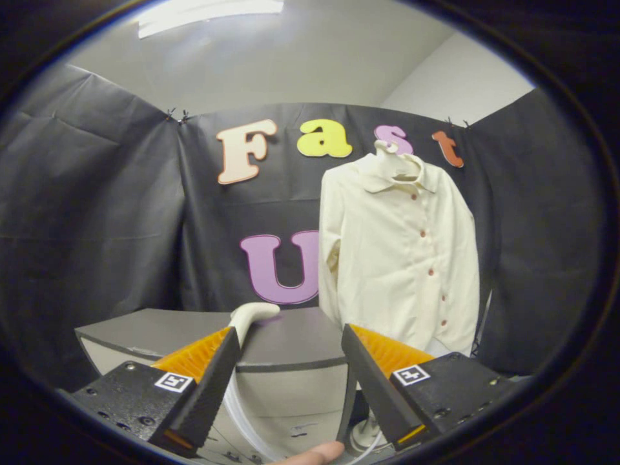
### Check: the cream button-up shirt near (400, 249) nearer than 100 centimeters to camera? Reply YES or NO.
YES

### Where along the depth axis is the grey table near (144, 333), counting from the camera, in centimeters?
26.1 centimeters

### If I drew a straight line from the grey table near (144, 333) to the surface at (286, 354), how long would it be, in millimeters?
280 millimeters

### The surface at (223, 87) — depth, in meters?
1.313 meters

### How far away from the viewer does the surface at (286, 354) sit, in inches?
9.7 inches

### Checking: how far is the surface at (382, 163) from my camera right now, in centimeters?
48.1 centimeters

